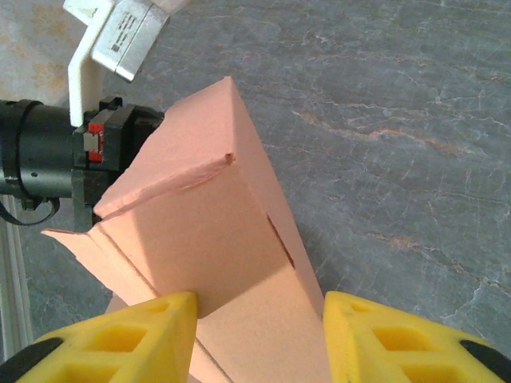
end effector lateral offset to the salmon-orange thin-card paper box located at (197,217)	left by 1.6 cm
the salmon-orange thin-card paper box located at (197,217) range from camera	8.0 cm
